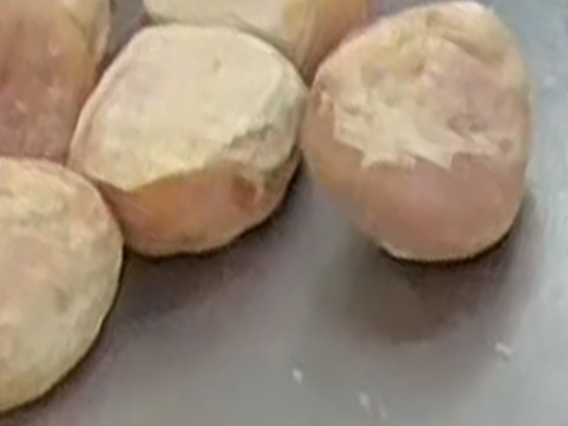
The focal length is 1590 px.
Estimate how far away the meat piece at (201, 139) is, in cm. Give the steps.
Edge pixels: (70, 142), (299, 142)
Actual span ≈ 12.7 cm
Span in the image = 299 − 70 = 229 px
Distance from the camera = focal length × actual span ÷ span in the image = 1590 × 12.7 ÷ 229 = 88.2 cm
